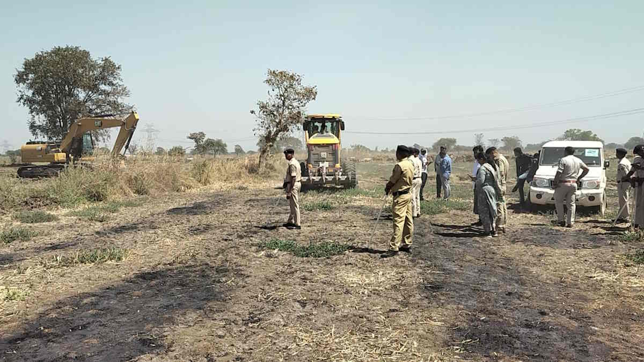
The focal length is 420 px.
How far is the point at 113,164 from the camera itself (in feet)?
53.2

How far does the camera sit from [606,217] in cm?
1049

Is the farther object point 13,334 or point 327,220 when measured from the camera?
point 327,220

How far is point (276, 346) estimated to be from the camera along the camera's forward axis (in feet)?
13.3

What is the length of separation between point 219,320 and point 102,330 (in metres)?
1.21

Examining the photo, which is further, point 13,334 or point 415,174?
point 415,174

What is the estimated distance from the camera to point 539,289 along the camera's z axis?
5.62 metres

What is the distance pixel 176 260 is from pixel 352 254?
3.05 meters

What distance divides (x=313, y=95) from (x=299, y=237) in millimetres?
18386

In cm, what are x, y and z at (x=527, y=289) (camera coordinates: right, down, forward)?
(275, 145, 564)

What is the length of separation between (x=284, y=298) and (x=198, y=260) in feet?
8.28

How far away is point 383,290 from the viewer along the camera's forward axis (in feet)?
18.5

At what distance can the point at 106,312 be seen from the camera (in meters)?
4.97

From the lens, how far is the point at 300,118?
2647cm

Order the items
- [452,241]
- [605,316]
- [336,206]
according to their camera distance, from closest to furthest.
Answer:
[605,316] < [452,241] < [336,206]

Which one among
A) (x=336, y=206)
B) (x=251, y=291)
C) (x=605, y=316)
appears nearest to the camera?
(x=605, y=316)

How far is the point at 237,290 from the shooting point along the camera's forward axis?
5.71 metres

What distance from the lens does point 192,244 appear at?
8500 mm

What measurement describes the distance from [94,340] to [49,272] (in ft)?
9.99

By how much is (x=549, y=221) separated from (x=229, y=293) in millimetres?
8264

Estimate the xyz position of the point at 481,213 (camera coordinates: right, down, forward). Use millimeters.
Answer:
(3322, 670, 8781)

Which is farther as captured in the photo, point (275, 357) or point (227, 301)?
point (227, 301)

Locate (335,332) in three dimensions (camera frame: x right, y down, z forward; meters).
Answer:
(0.14, 1.57, 4.36)
